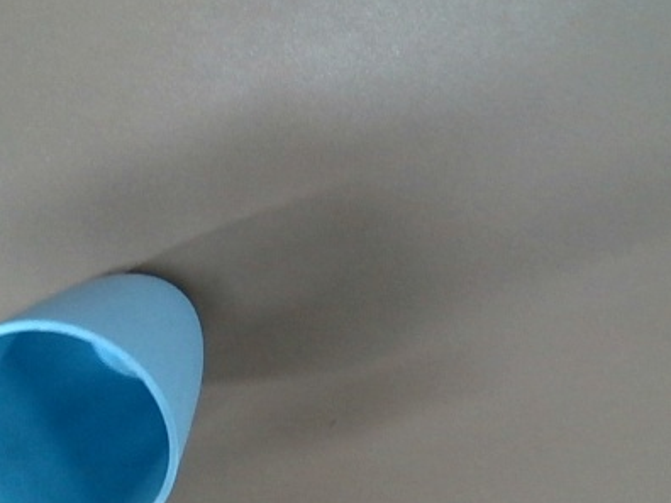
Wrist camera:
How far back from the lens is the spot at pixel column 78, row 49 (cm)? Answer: Close to 27.4 cm.
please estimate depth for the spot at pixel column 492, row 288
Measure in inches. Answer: Approximately 11.7 in.
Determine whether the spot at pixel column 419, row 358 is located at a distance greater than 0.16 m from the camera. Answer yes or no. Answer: Yes.
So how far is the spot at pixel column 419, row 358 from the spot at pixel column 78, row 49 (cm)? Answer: 19.9 cm
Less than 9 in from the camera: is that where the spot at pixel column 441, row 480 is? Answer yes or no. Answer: No.
